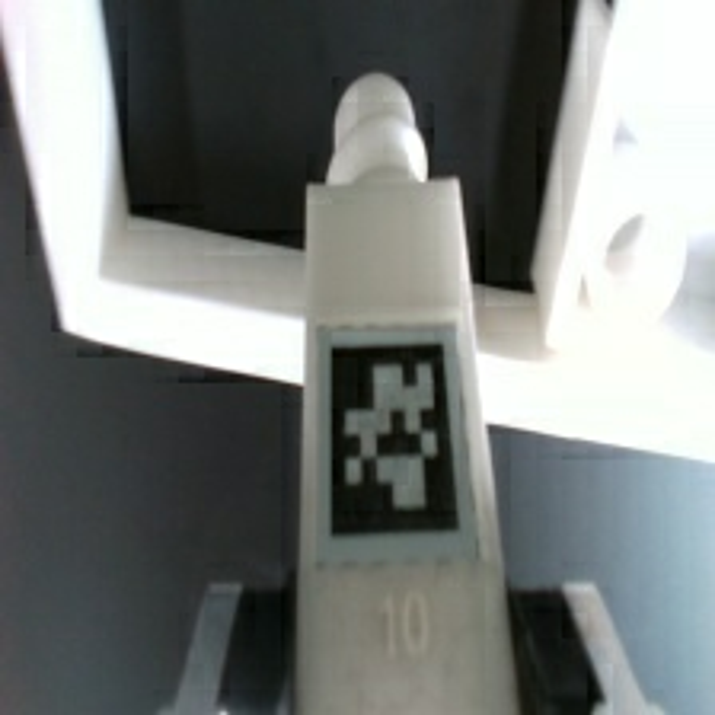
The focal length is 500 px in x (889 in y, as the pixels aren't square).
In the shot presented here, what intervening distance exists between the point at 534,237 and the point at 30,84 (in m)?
0.20

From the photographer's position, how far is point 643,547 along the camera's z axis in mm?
278

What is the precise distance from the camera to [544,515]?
0.901ft

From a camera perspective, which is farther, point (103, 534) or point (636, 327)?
point (103, 534)

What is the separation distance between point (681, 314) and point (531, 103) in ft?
0.28

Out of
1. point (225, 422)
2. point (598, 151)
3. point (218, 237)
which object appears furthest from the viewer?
point (225, 422)

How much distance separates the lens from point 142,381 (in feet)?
0.87

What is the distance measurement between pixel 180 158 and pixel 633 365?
0.20 metres

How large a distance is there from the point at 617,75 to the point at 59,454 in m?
0.30

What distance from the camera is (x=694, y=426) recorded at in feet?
0.69

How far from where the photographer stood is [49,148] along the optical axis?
188mm

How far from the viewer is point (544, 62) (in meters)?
0.19

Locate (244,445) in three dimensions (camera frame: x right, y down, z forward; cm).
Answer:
(-6.5, 2.9, 27.7)

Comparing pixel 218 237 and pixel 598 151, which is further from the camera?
pixel 218 237

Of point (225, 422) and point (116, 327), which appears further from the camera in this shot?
point (225, 422)

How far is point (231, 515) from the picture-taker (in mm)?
298

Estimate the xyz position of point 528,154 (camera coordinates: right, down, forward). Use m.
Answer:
(0.067, -0.045, 0.205)

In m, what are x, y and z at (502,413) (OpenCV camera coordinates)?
(0.060, 0.015, 0.216)

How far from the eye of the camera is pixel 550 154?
0.668ft

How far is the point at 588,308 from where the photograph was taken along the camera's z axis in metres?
0.20

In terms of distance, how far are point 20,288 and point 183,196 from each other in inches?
3.81

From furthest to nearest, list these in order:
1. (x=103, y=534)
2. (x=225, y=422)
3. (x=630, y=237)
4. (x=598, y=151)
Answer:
1. (x=103, y=534)
2. (x=225, y=422)
3. (x=630, y=237)
4. (x=598, y=151)

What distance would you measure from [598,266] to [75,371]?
0.25 m
